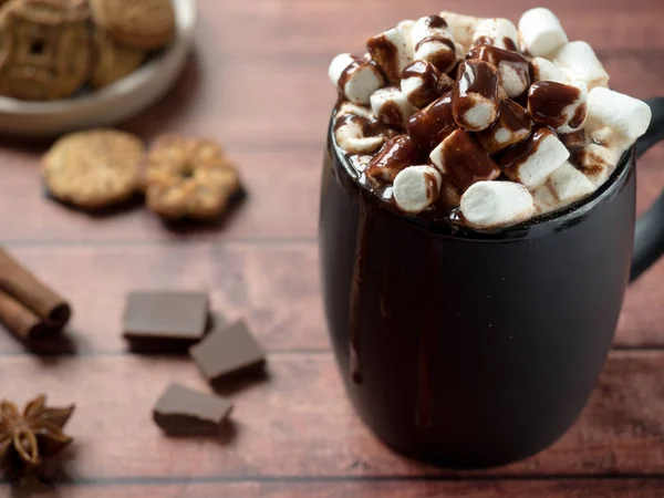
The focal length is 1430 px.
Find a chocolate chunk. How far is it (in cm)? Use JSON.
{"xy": [165, 321], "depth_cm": 50.3}
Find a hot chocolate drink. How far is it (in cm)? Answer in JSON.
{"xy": [476, 231], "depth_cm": 38.4}
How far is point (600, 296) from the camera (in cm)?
41.1
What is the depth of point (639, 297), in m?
0.511
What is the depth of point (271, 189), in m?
0.559
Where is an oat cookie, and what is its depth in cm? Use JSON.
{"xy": [93, 167], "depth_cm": 55.6}
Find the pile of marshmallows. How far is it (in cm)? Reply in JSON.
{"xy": [484, 116], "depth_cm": 37.8}
